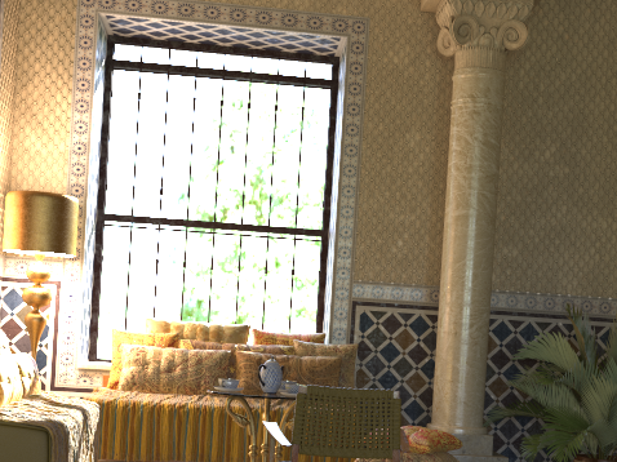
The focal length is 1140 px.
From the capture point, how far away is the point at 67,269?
13070mm

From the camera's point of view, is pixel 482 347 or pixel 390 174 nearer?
pixel 482 347

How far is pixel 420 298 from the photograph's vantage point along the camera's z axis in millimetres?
13304

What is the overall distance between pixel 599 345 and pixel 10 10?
7.61 meters

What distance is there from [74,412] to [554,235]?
6326 mm

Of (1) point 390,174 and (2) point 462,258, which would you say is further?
(1) point 390,174

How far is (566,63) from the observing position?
13.7 m

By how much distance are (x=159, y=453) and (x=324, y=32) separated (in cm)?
519

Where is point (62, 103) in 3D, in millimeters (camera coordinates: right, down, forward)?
(-2735, -1396, 13234)

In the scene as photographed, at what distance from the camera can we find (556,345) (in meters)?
12.2

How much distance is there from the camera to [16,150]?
43.1 feet

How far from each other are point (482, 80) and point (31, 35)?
5.03 m

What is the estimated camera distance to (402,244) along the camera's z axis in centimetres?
1335

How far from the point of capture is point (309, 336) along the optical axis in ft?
42.9

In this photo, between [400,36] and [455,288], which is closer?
[455,288]

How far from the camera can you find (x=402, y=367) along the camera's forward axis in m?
13.2

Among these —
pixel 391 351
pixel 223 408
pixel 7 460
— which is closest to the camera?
pixel 7 460

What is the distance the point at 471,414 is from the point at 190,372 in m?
3.09

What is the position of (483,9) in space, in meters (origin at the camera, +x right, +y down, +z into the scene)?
(1.90, -2.37, 12.59)

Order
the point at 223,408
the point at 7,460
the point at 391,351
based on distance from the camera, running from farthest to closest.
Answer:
the point at 391,351
the point at 223,408
the point at 7,460

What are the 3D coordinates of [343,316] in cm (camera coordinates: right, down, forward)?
(41, 99, 1322)

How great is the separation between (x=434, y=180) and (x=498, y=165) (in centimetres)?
97

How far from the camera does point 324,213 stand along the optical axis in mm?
14278
